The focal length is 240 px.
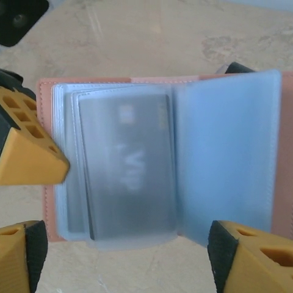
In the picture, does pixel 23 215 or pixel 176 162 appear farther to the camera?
pixel 23 215

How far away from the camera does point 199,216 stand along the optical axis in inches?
5.51

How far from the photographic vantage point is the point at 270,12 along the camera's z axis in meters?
0.520

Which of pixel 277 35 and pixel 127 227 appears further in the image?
pixel 277 35

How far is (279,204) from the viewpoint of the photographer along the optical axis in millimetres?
145

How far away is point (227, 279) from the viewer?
0.268 feet

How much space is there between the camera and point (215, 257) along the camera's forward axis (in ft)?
0.301

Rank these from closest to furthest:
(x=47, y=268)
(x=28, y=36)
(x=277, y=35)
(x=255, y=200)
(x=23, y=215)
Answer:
(x=255, y=200) < (x=47, y=268) < (x=23, y=215) < (x=277, y=35) < (x=28, y=36)

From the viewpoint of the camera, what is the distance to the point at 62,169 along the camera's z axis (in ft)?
0.448

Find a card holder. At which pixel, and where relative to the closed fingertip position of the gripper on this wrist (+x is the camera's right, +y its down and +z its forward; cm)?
[291, 153], offset (8.9, -3.0, 4.8)

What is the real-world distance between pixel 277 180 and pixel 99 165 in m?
0.103

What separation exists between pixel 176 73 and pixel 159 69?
36mm

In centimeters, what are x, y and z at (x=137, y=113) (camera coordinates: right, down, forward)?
(-0.5, -1.9, 13.8)

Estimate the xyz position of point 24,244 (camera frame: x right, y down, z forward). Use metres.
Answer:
(-0.039, 0.032, 0.075)

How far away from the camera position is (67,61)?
0.526 m

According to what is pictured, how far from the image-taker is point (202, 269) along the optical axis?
0.949 feet

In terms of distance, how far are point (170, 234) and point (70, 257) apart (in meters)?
0.219

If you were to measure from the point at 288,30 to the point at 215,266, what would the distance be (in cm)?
53.6
